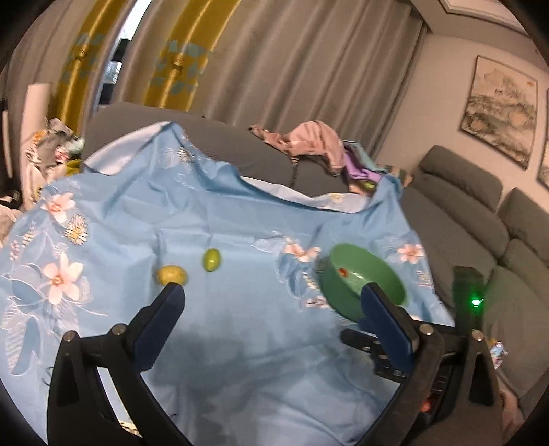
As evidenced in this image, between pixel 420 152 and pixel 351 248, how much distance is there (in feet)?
3.90

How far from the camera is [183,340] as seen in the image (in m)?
0.22

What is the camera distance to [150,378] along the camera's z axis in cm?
15.2

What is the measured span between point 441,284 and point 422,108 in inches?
50.96

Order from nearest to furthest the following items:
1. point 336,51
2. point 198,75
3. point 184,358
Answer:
1. point 184,358
2. point 198,75
3. point 336,51

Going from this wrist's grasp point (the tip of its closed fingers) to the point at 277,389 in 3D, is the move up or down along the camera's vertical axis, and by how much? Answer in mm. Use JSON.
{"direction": "down", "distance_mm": 167}

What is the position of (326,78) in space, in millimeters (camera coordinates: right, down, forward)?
(309, -883, 1019)

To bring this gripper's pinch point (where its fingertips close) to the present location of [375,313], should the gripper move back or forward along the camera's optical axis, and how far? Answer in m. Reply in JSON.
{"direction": "back", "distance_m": 0.044}

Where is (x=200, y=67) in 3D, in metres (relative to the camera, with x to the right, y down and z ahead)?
(-0.370, -0.782, 0.782)

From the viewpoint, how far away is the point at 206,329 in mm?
252

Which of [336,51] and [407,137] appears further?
[407,137]

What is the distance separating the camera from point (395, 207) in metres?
0.85

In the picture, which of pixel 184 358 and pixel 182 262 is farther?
pixel 182 262

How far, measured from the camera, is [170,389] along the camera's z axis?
15.3 centimetres

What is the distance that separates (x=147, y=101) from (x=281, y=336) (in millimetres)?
1122

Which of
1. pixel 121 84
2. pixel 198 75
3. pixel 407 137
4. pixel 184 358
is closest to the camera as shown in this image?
pixel 184 358

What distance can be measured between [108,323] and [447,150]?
1.62 metres

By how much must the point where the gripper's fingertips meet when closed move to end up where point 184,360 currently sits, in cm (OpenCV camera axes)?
(-10.8, 12.9, 6.6)

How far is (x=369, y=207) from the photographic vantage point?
83.7 cm

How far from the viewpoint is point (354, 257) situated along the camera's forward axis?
0.50 meters

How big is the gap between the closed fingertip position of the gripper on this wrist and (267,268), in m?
0.30

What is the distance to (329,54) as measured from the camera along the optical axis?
0.93 meters

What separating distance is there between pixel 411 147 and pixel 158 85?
162.3cm

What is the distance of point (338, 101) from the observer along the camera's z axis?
1.16m

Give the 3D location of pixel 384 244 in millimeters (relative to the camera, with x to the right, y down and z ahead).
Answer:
(454, 84, 786)

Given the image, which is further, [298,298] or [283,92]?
[283,92]

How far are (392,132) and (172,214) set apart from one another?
1669mm
